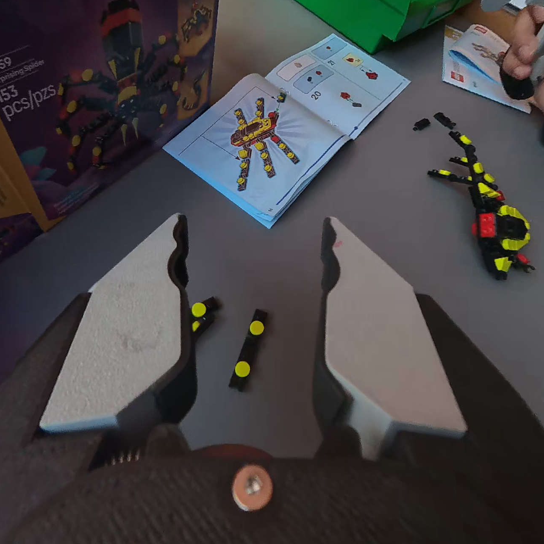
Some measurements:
Question: Which sits in front relative to the camera, point (x=451, y=438) or point (x=429, y=231)?
Answer: The closer one is point (x=451, y=438).

Question: Estimate the camera's range to the open instruction booklet located at (x=285, y=129). Answer in centimeters.
Answer: The depth is 26.0 cm.

Question: Figure out whether point (x=78, y=29) or point (x=207, y=117) is nearer the camera.
Answer: Point (x=78, y=29), by the look of it.

Question: Out of point (x=530, y=254) and point (x=222, y=378), which one is the farther away?
Answer: Point (x=530, y=254) sits farther back.

Question: Checking: how far is point (x=522, y=278) from my camera right now? Answer in centimeters.
Answer: Estimated at 27.2 cm.

Question: Quick check: how far is the open instruction booklet located at (x=285, y=129) from point (x=429, y=231)? Answer in centimeters.
Answer: Roughly 13.8 cm.

